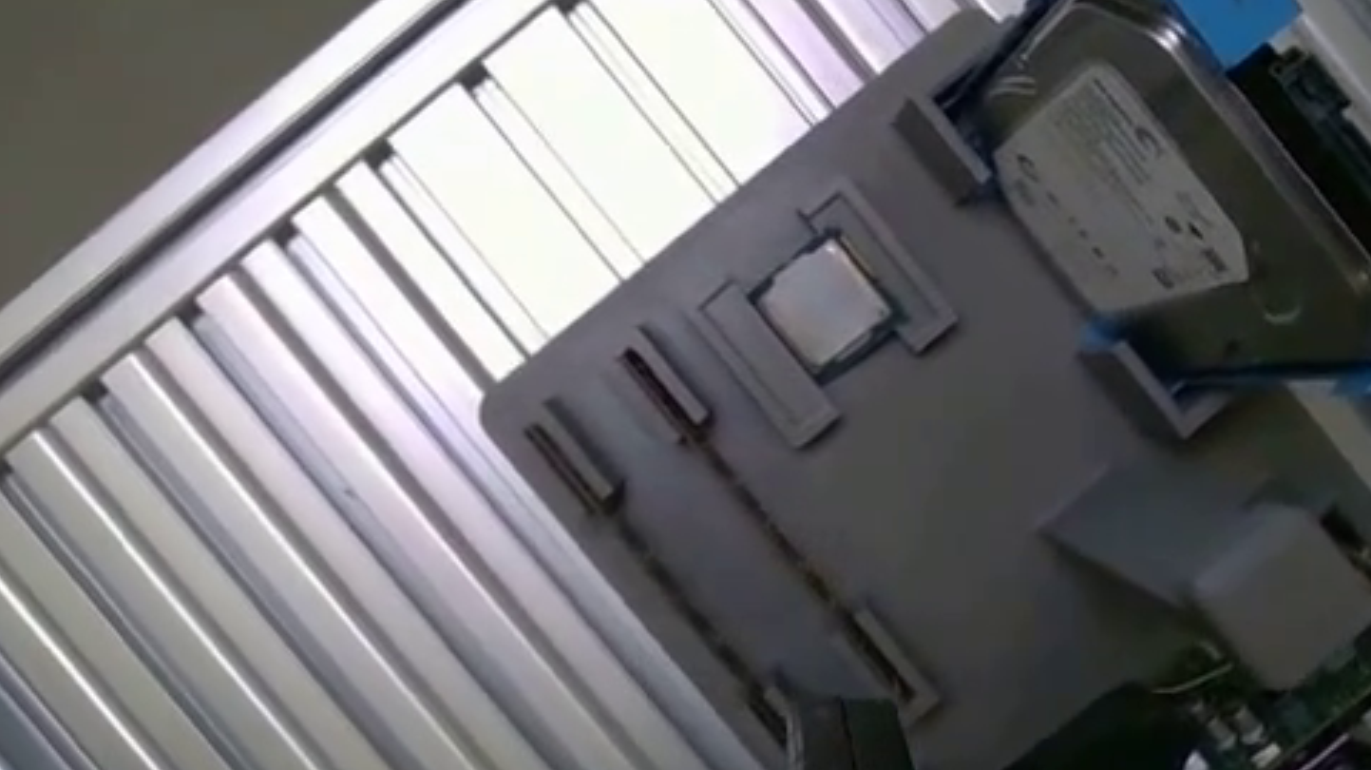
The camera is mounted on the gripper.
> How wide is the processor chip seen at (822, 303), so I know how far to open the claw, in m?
About 0.032 metres across.
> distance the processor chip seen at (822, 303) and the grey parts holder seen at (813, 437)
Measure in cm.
Close to 4.2 centimetres.
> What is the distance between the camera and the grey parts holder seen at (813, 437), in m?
Looks like 0.352 metres.
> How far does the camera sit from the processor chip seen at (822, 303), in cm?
Maybe 34.5 centimetres.
